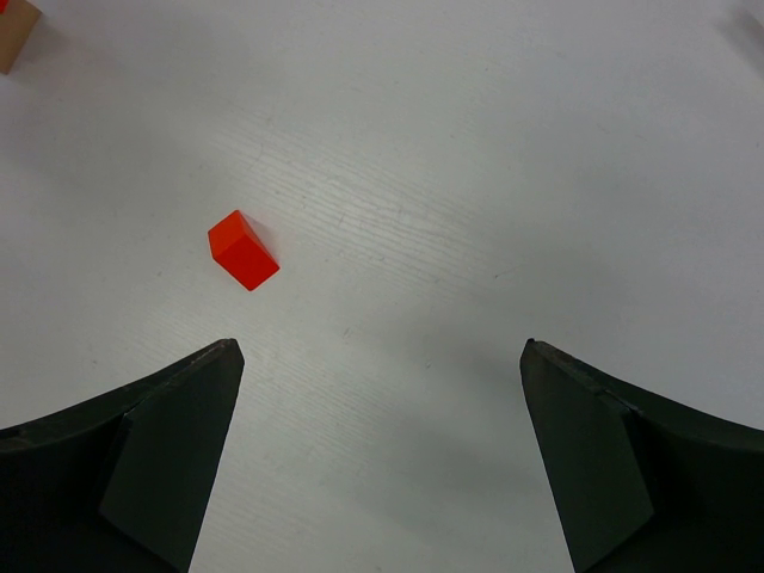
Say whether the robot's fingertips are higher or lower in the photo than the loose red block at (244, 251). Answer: lower
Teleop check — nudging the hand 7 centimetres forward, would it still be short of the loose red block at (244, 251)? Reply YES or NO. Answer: YES
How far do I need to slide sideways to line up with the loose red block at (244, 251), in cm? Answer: 8.1 centimetres left
